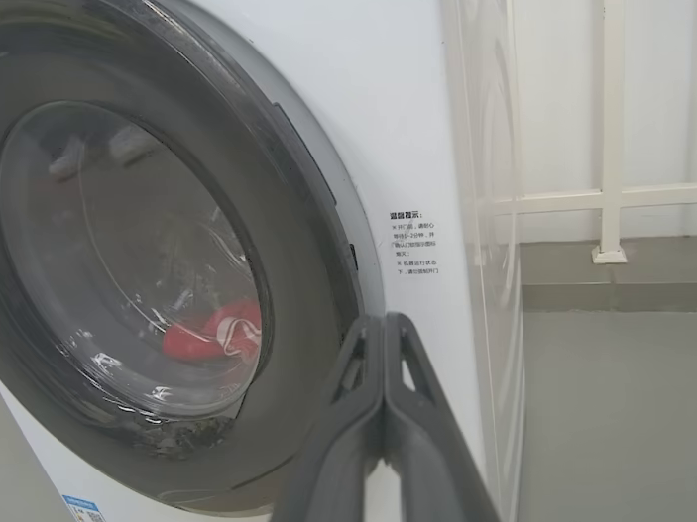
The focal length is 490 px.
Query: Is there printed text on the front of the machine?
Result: Yes, there is.
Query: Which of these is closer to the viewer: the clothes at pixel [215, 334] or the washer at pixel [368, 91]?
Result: The washer.
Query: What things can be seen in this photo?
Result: A washing machine, a red item inside it, a white railing, a grey floor and gripper fingers.
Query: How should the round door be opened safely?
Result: Make sure the machine has stopped and the door is unlocked, then pull it gently by its edge.
